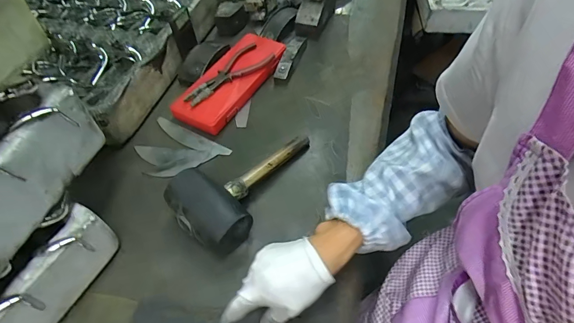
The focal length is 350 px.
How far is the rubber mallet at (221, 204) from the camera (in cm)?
49.7
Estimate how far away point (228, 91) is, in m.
0.643
